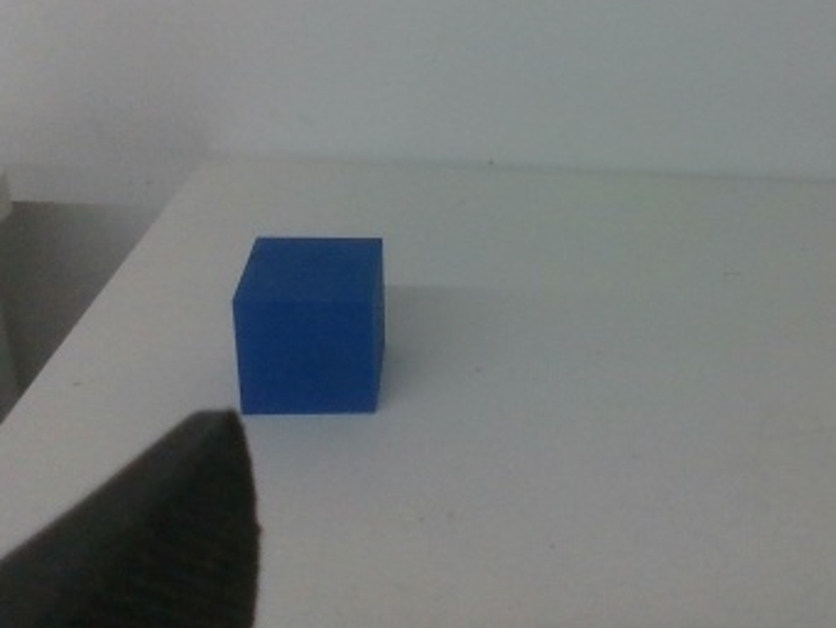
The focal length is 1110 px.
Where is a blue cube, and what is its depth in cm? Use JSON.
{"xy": [307, 325], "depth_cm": 41.7}
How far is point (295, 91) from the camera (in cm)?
64.5
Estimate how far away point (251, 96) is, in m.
0.647
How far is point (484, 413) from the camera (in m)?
0.447
